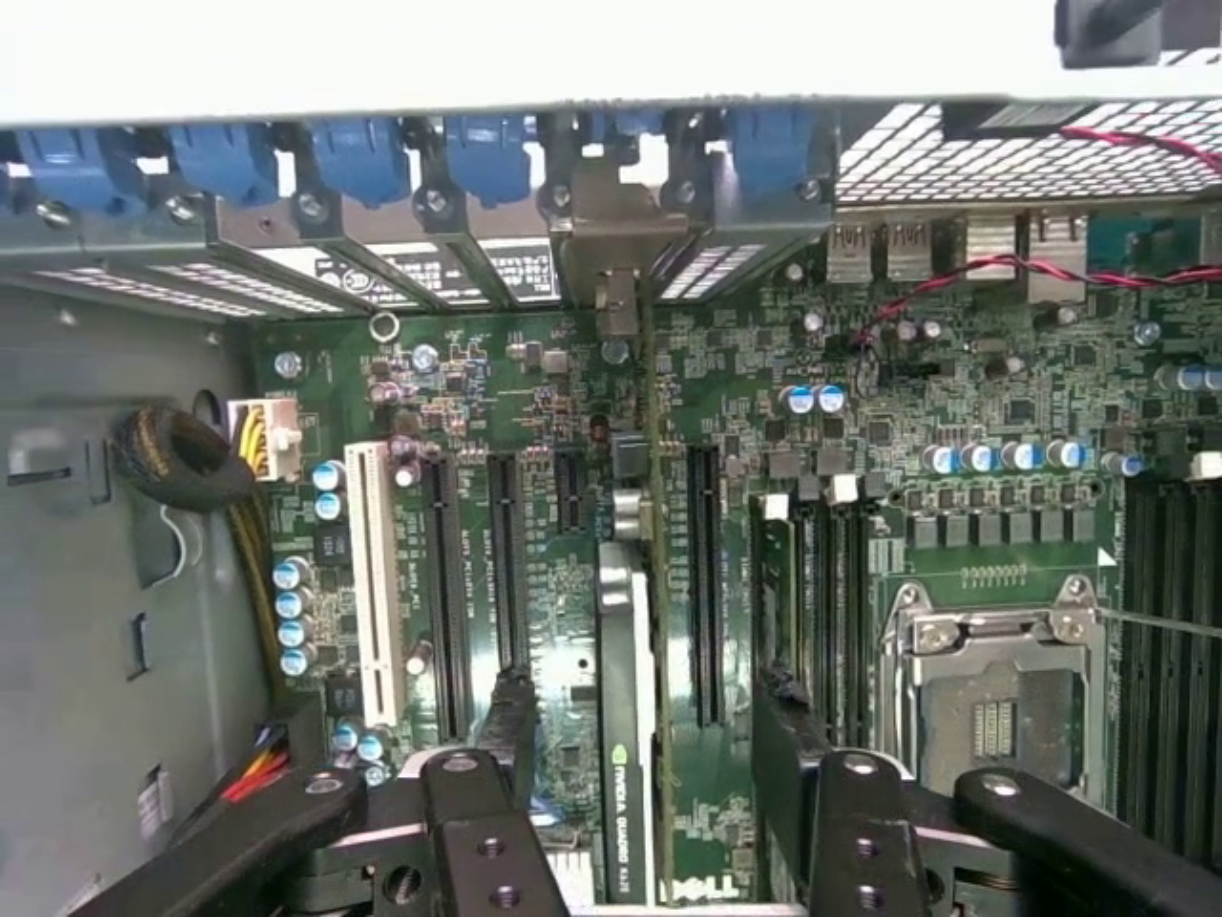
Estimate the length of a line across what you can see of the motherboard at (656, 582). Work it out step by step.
Physical size ~ 27.2 cm
Edges: (286, 615), (1130, 542)
Size in the image = sqrt((1130 - 286)**2 + (615 - 542)**2) = 847 px
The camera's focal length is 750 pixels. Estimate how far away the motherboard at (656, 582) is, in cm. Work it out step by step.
Distance from the camera = focal length * physical size / size in the image = 750 * 27.2 / 847 = 24.1 cm
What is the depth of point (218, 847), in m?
0.086
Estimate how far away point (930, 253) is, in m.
0.221
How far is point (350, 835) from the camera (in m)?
0.093
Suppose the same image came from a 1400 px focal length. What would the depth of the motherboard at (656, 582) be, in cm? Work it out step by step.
Distance from the camera = focal length * physical size / size in the image = 1400 * 27.2 / 847 = 45.0 cm
